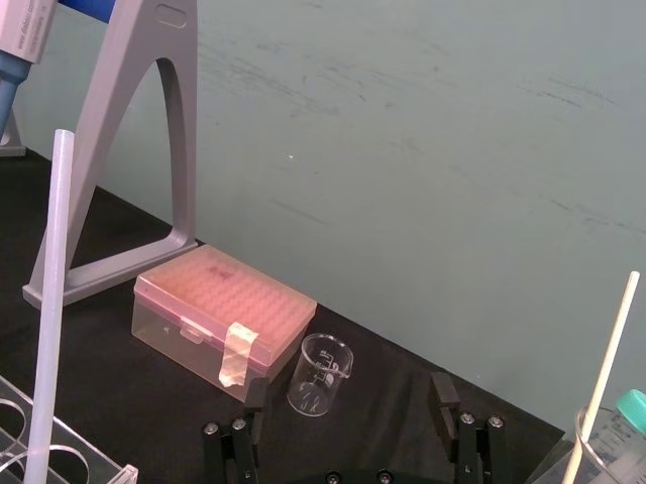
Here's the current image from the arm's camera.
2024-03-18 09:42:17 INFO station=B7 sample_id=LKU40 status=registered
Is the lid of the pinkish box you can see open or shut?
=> The lid of the pinkish box is shut.
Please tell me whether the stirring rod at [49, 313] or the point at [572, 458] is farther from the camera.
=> the point at [572, 458]
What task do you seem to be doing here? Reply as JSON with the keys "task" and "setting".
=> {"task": "handling lab glassware, possibly reaching for a beaker", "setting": "lab bench"}
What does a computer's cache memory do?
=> It keeps frequently used data close to the processor so it can be accessed faster.
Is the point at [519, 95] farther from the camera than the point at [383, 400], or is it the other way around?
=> the point at [519, 95]
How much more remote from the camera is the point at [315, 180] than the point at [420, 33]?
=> 124 mm
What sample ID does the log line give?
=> LKU40
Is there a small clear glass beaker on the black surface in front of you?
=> Yes, there is.
